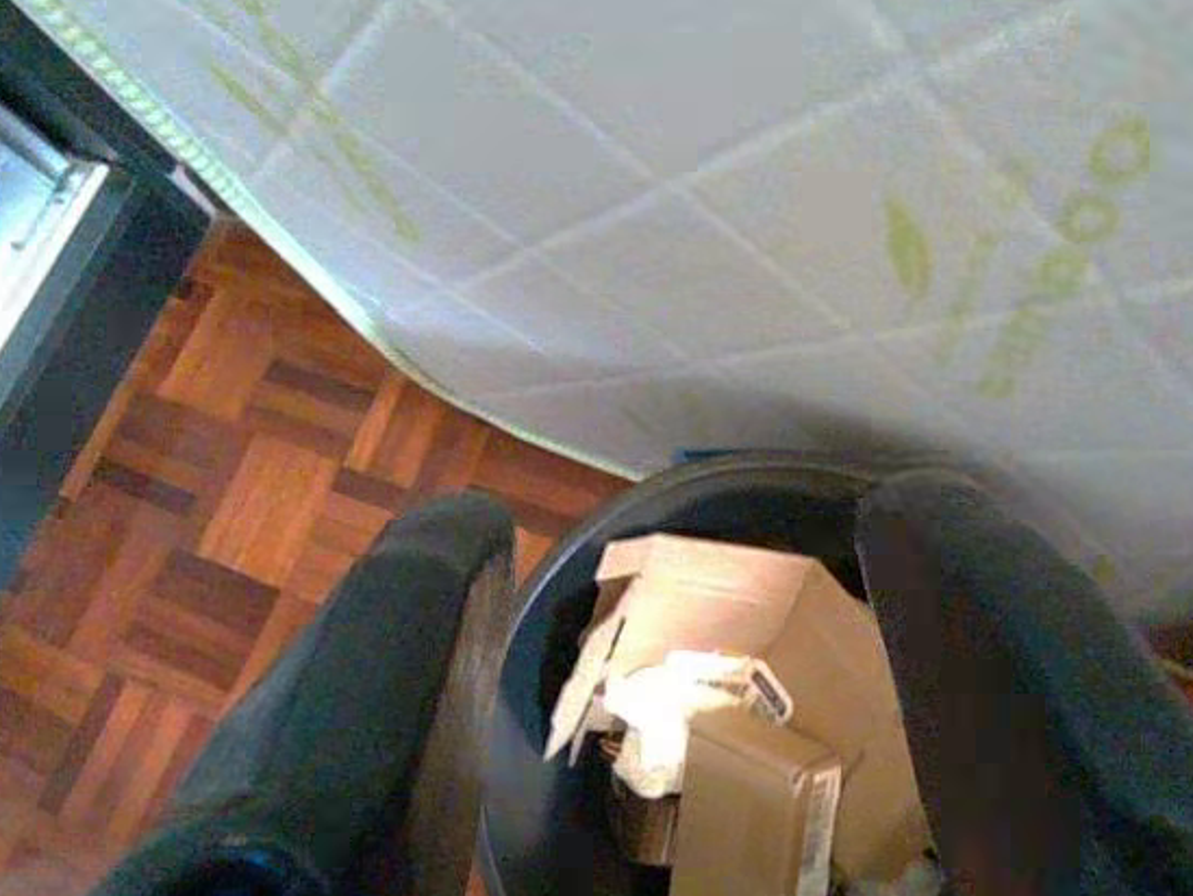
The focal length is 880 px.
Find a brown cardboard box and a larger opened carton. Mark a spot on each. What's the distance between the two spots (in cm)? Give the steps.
Brown cardboard box: at (755, 836), depth ≈ 48.2 cm
Larger opened carton: at (720, 605), depth ≈ 49.3 cm
Difference across the image ≈ 12.6 cm
Depth difference = 49.3 − 48.2 = 1.1 cm
Straight-line distance = √(difference across the image² + depth difference²) = √(12.6² + 1.1²) = 12.6 cm
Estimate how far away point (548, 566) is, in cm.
43.5
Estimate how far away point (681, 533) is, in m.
0.48
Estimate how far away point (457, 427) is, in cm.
77.5
